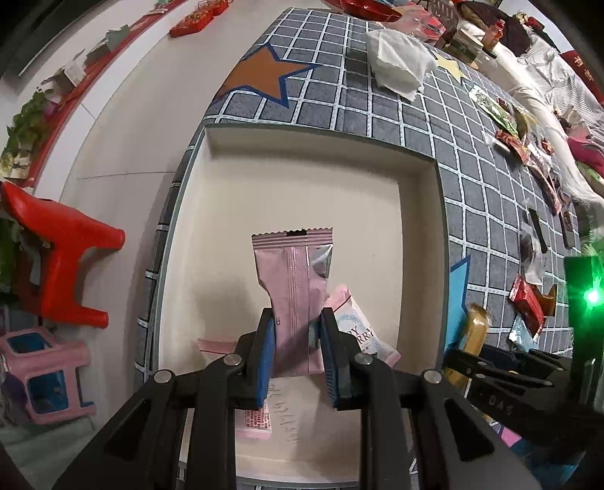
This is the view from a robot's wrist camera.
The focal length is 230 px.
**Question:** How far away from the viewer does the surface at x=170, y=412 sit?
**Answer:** About 54 mm.

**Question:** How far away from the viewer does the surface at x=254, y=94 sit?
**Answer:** About 213 mm.

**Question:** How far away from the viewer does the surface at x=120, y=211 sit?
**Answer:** About 752 mm.

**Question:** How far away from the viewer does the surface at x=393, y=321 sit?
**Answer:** About 173 mm.

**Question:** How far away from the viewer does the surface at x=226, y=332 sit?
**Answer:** About 166 mm.

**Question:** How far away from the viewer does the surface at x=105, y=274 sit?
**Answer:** About 696 mm.

